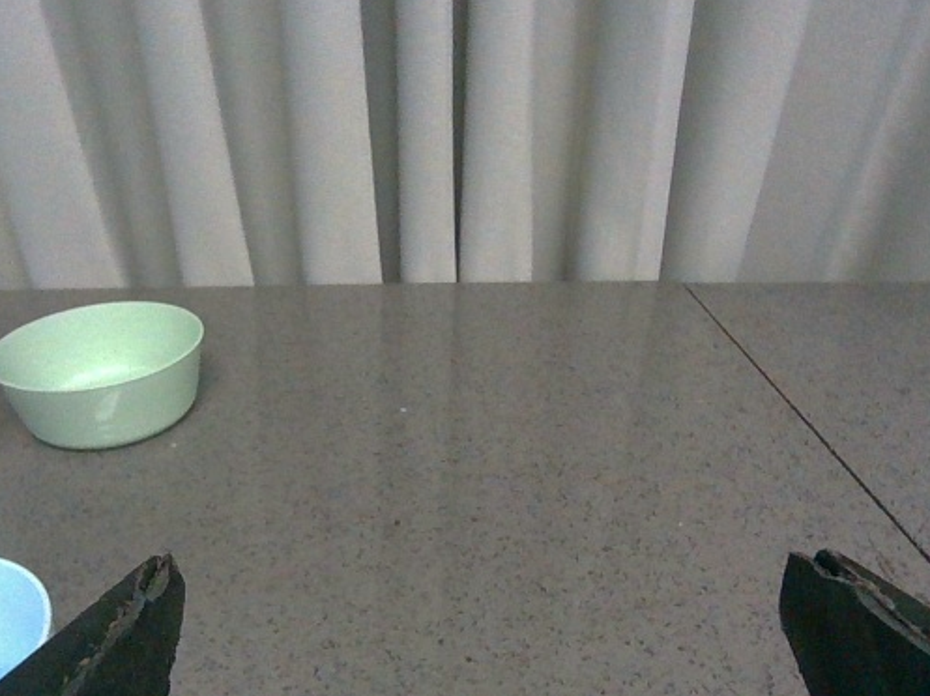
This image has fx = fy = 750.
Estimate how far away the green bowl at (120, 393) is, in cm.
37.7
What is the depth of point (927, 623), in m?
0.079
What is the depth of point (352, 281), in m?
0.632
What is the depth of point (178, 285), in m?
0.644
